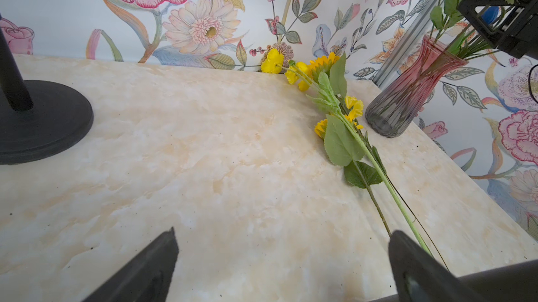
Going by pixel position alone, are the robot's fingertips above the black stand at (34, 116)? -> No.
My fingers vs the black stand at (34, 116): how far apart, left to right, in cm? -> Laterally, the black stand at (34, 116) lies away from the gripper tips by 27.5 cm to the left.
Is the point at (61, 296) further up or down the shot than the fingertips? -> In the shot, the point at (61, 296) appears further down.
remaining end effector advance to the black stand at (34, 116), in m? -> For the fingertips to be even with the black stand at (34, 116), the arm must advance 0.153 m.
